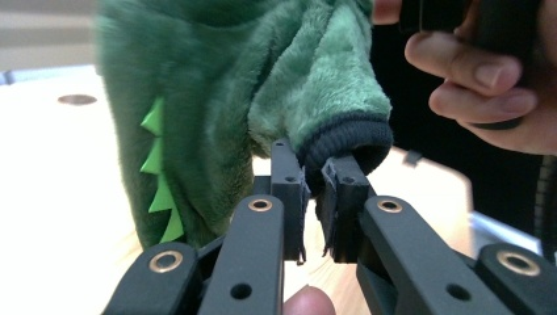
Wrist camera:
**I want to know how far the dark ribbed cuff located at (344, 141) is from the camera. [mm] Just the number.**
93

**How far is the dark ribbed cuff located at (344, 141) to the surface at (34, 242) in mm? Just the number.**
232

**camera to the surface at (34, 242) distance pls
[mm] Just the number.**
201

